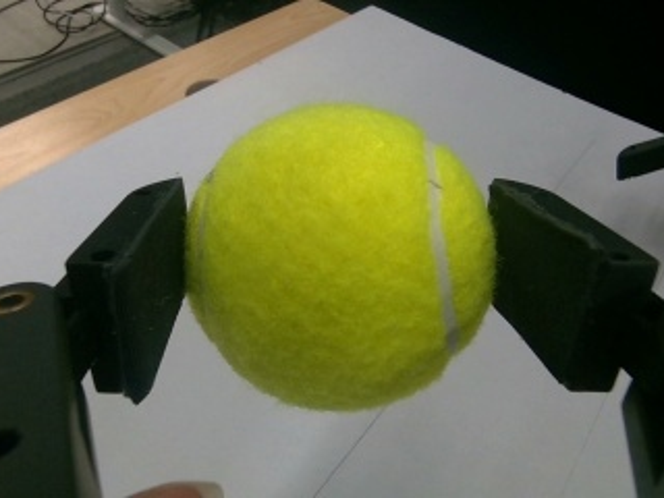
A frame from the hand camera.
- What distance is the ball at [339, 254] from the camera at? I need it in m. A rough figure will do.
- 0.07 m
- How much distance separates the camera from the point at [258, 77]? I need it in m. A rough figure will do.
- 0.44 m
- distance from camera to the point at [565, 111]? I need it in m. A rough figure will do.
- 0.47 m
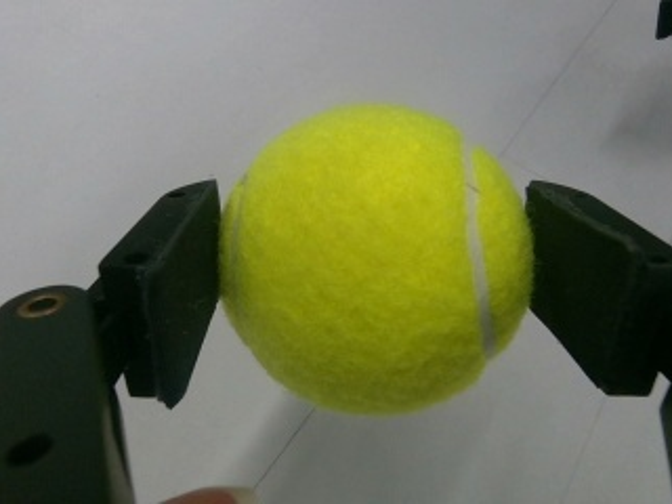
- What distance is the tennis ball at [374, 257] from the camera at? I need it in m. A rough figure will do.
- 0.07 m
- How much distance separates the camera from the point at [633, 263]? I need it in m. A rough figure will do.
- 0.07 m
- distance from camera to the point at [484, 227]? I need it in m. A rough figure will do.
- 0.07 m
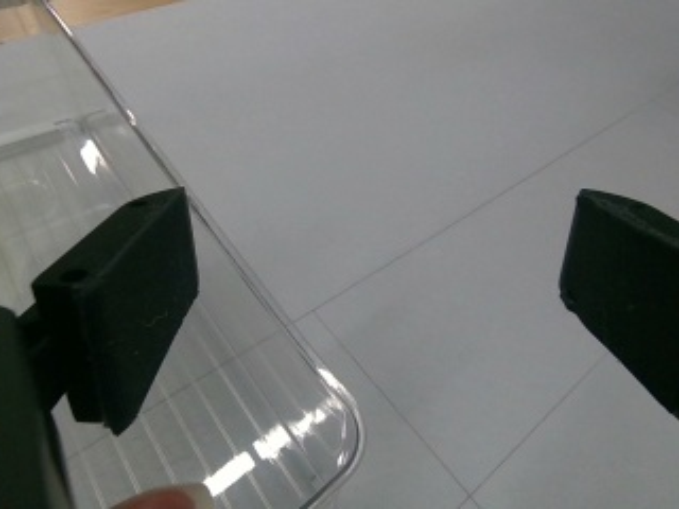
- What distance is the point at [168, 484] from the camera at? I need it in m. A rough figure will do.
- 0.15 m
- How much distance separates the camera from the point at [346, 202]? I need it in m. A rough figure will do.
- 0.24 m
- distance from camera to the point at [474, 370]? I need it in m. A rough figure will do.
- 0.19 m
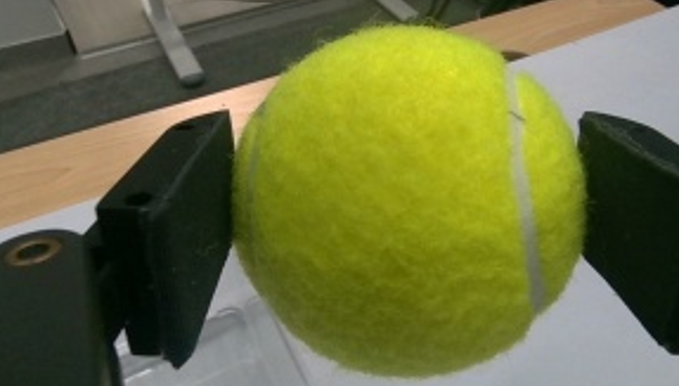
- What distance is the point at [306, 126] from the camera at? I need it in m. A rough figure will do.
- 0.07 m
- How much distance separates the camera from the point at [469, 309]? I need it in m. A rough figure will do.
- 0.07 m
- distance from camera to the point at [320, 43]? I need it in m. A rough figure will do.
- 1.77 m
